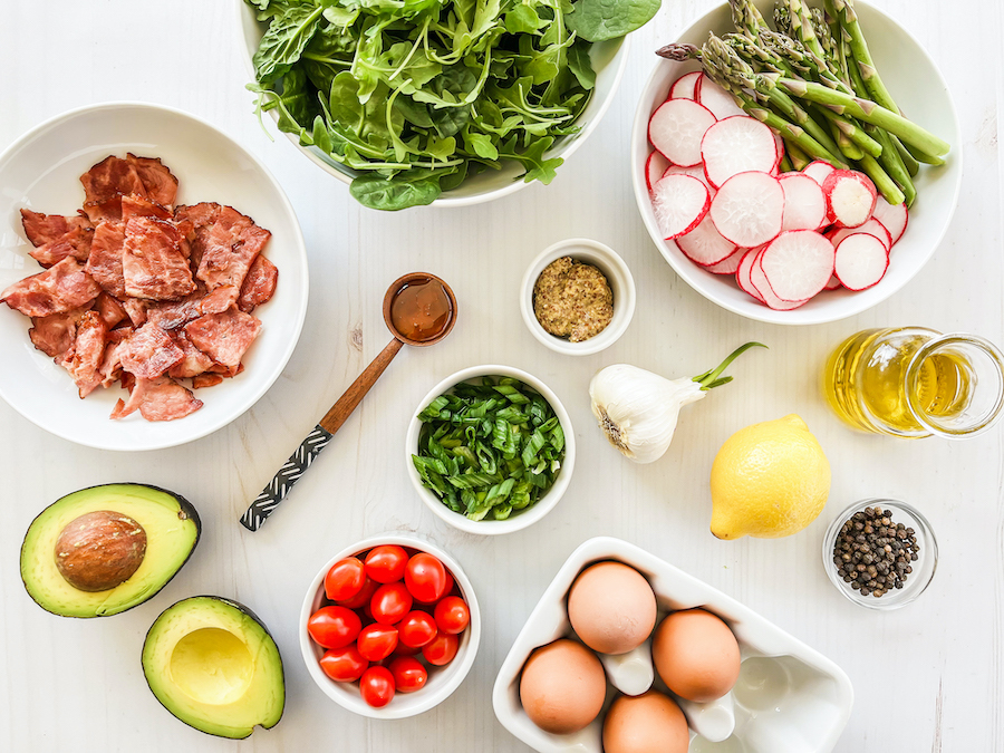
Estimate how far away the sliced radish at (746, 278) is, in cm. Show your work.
Endpoints: (759, 246), (762, 303)
Actual span ≈ 3.1 cm
Apparent span = √((762 − 759)² + (303 − 246)²) = 57 px
Focal length ≈ 860 px
Depth = focal length × actual span ÷ apparent span = 860 × 3.1 ÷ 57 = 46.8 cm
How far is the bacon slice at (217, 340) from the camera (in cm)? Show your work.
Endpoints: (185, 324), (240, 360)
Actual span ≈ 3.7 cm
Apparent span = √((240 − 185)² + (360 − 324)²) = 66 px
Depth = focal length × actual span ÷ apparent span = 860 × 3.7 ÷ 66 = 48.2 cm
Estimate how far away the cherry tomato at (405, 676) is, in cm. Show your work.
Endpoints: (390, 671), (427, 672)
Actual span ≈ 2.0 cm
Apparent span = √((427 − 390)² + (672 − 671)²) = 37 px
Depth = focal length × actual span ÷ apparent span = 860 × 2.0 ÷ 37 = 46.5 cm
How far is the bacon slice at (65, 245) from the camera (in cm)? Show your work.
Endpoints: (34, 258), (93, 230)
Actual span ≈ 3.7 cm
Apparent span = √((93 − 34)² + (258 − 230)²) = 65 px
Depth = focal length × actual span ÷ apparent span = 860 × 3.7 ÷ 65 = 49.0 cm
